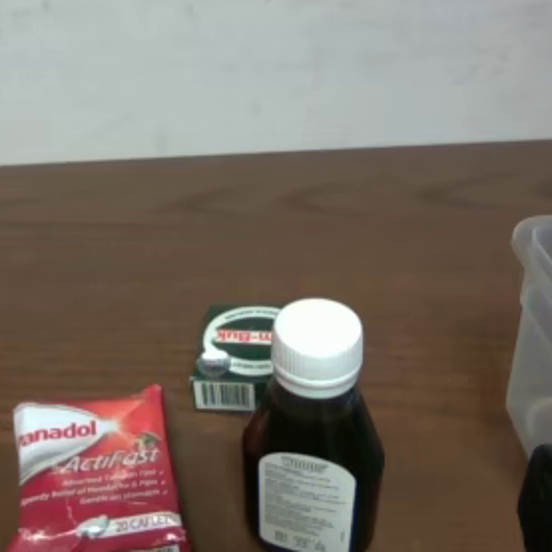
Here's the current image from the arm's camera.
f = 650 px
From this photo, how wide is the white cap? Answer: about 1.1 inches
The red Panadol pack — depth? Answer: about 9.3 inches
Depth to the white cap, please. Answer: about 8.4 inches
